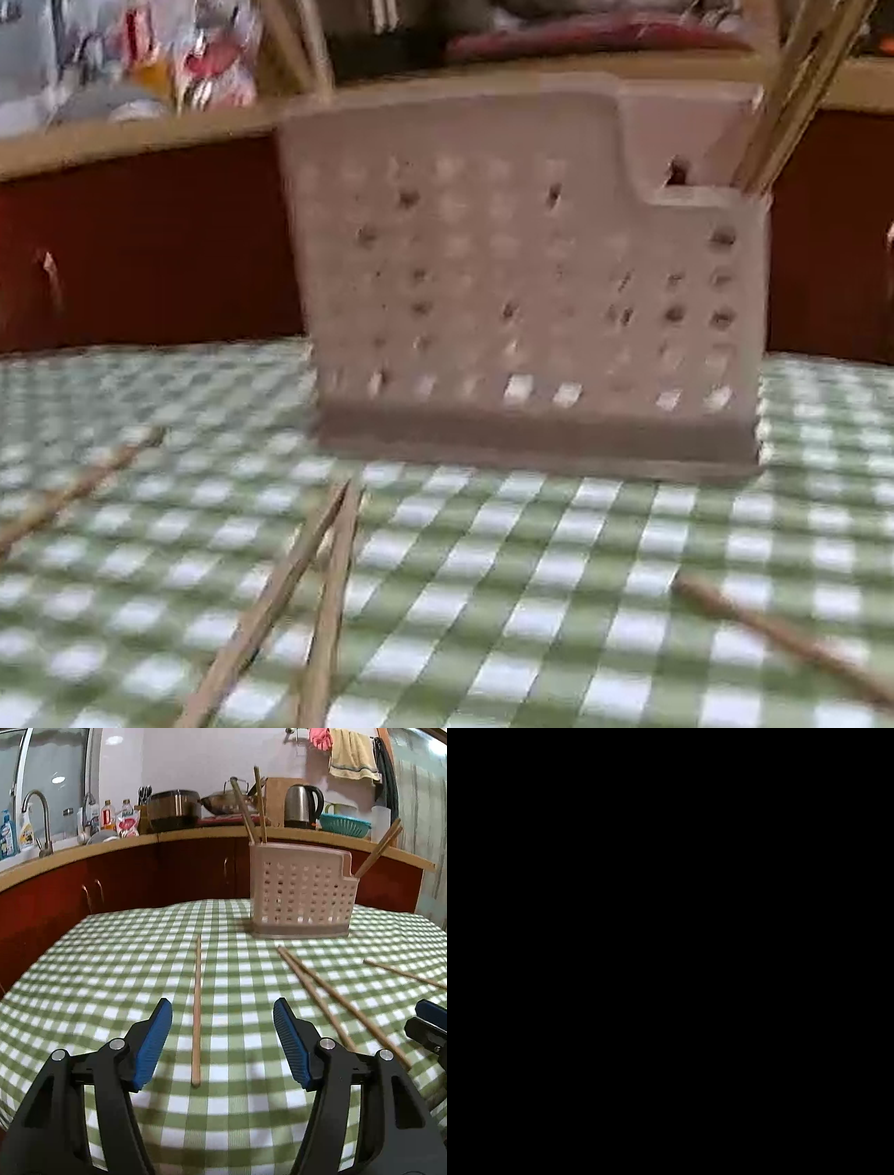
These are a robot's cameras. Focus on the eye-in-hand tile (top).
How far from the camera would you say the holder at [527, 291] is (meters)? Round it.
It's 0.31 meters away.
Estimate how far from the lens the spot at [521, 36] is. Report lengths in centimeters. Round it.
91 centimeters.
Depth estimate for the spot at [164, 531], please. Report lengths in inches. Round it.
Roughly 12 inches from the viewpoint.
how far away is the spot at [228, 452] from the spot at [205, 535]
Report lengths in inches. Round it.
approx 3 inches
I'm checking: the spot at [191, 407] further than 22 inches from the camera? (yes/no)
No.
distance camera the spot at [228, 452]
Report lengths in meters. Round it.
0.37 meters or so.
